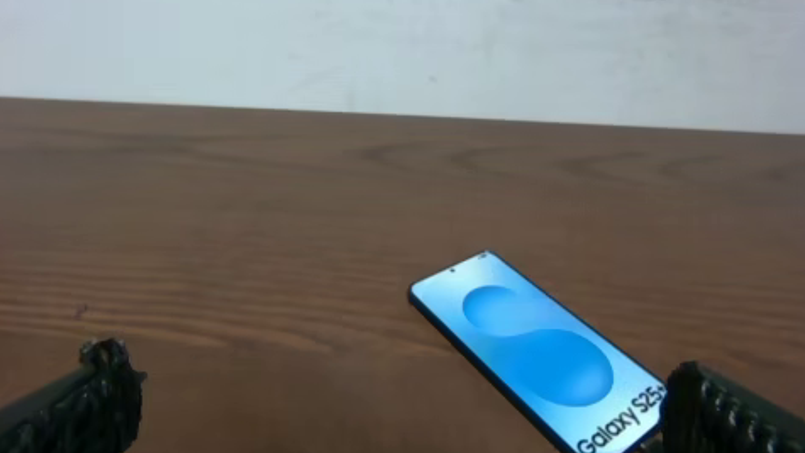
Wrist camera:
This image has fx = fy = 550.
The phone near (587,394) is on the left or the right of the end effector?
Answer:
right
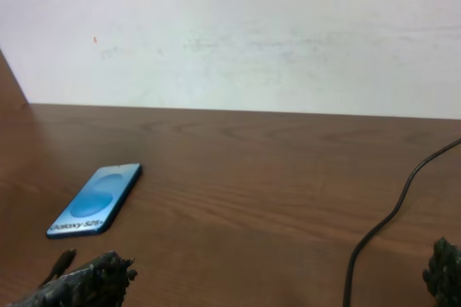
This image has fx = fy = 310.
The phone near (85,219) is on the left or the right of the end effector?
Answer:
left
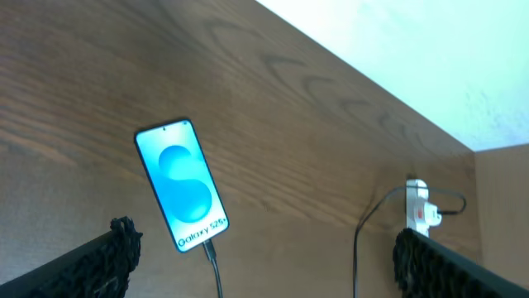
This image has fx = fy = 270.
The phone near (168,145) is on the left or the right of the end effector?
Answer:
left
